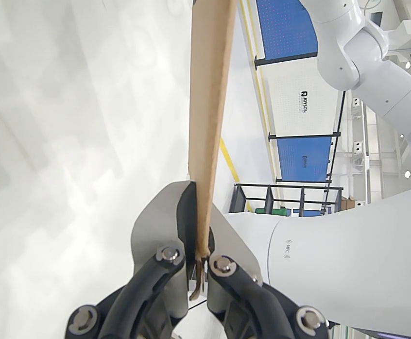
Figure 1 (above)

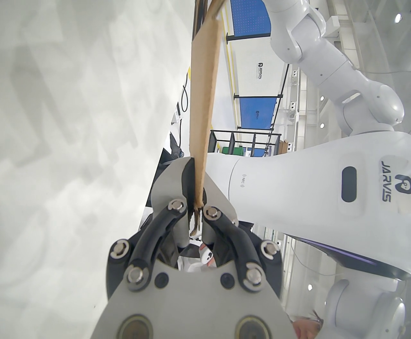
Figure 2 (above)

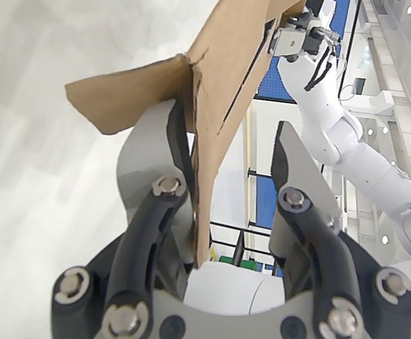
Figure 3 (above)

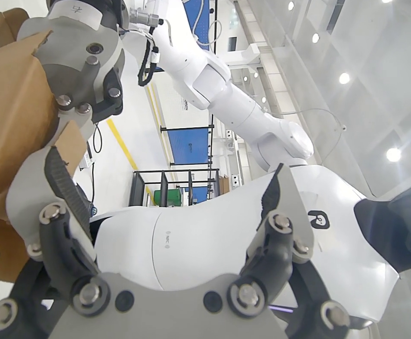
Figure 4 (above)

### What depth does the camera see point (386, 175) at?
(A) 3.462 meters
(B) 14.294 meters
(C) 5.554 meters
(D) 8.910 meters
A

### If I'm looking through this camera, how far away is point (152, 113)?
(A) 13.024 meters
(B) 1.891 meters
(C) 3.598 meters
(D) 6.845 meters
C

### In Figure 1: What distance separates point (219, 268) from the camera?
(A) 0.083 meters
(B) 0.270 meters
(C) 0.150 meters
A

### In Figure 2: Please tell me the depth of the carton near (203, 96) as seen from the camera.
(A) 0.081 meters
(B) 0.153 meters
A

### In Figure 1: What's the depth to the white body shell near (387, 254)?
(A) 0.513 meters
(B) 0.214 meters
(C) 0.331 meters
C

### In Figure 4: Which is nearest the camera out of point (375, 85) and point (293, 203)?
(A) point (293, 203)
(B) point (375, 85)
A

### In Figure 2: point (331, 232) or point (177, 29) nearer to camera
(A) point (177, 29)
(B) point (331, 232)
B

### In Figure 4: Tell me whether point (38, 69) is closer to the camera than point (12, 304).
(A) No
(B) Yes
A

